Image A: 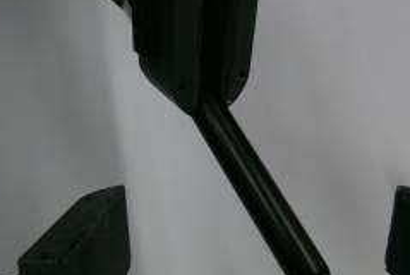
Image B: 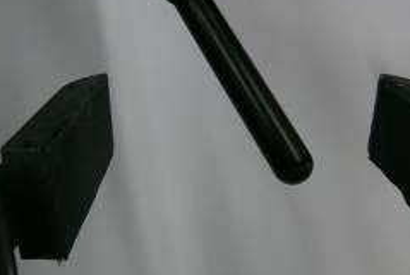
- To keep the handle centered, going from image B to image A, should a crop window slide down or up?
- Down
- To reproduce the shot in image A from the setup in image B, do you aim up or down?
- Up
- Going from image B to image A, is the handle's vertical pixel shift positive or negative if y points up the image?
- Negative
